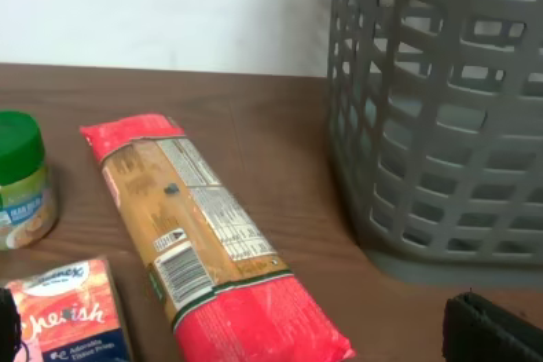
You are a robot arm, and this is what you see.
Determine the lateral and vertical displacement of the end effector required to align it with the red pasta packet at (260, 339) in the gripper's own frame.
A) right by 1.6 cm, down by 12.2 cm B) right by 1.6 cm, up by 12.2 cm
A
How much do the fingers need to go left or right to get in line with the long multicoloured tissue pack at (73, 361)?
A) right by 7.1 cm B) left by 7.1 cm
B
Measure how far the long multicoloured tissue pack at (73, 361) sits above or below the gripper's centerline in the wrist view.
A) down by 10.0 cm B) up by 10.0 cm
A
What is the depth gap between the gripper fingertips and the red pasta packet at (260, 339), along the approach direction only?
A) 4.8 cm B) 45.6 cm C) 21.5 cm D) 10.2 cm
D
